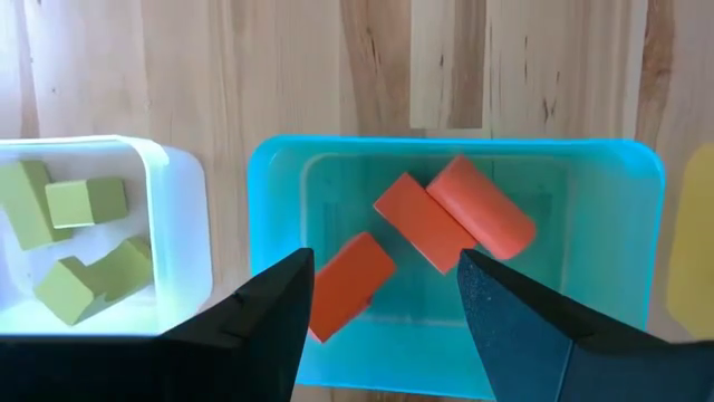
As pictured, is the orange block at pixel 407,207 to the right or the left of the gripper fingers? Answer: Right.
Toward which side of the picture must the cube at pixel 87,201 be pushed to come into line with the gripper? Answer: Right.
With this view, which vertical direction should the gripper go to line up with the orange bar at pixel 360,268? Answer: Down.
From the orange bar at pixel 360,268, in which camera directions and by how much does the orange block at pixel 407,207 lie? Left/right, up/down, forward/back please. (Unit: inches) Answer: Right by 1.1in, then up by 1.4in, then forward by 0.0in.
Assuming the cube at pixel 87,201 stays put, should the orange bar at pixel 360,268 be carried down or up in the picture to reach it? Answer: Up.
